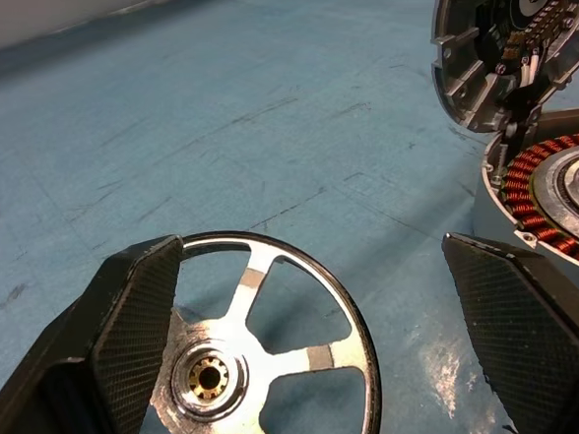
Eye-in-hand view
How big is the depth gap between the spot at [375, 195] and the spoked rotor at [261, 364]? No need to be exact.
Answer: 83 mm
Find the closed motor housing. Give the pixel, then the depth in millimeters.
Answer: not visible
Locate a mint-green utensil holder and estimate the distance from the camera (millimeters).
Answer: no mint-green utensil holder in this image
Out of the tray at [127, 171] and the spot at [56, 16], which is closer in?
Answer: tray not visible
